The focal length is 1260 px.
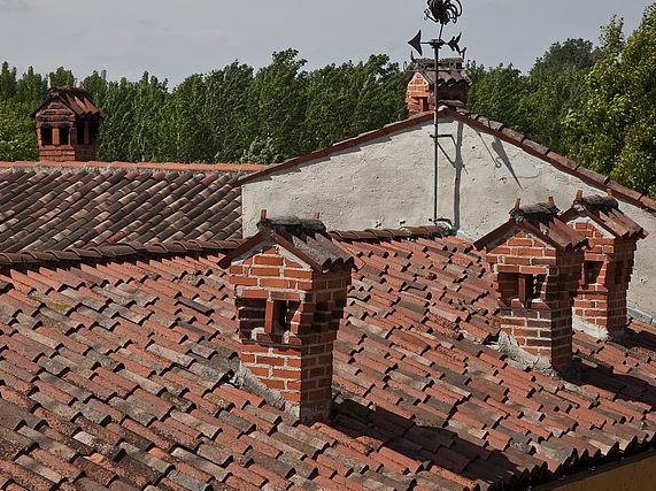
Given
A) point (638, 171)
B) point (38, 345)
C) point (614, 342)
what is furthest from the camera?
point (638, 171)

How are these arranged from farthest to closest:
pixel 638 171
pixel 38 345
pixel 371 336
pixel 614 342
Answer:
1. pixel 638 171
2. pixel 614 342
3. pixel 371 336
4. pixel 38 345

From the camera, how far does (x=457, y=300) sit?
1120 centimetres

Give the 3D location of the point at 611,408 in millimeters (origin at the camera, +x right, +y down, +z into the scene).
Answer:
(2184, 1255, 9771)

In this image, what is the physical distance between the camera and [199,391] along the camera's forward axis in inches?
315

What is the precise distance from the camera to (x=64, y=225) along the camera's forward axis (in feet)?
56.3

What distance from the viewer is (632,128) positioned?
106 ft

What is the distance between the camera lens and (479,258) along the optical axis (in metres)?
12.4

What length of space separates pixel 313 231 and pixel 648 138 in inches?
990

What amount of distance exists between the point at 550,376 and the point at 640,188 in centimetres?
2241

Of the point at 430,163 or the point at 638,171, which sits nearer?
the point at 430,163

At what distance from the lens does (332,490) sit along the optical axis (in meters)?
7.03

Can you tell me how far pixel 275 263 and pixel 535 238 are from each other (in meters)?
2.98

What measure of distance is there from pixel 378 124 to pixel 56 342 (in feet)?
157

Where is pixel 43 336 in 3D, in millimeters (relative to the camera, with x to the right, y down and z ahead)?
(-1862, 593, 8201)

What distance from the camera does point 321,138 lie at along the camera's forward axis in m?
53.2

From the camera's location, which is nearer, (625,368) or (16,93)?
(625,368)

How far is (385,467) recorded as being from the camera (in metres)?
7.51

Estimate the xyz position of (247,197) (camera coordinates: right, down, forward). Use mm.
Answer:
(-872, -523, 13616)

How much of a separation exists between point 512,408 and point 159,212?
9204 mm

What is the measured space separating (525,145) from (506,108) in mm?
47278

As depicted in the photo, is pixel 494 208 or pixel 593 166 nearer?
pixel 494 208

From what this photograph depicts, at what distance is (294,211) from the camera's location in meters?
13.4
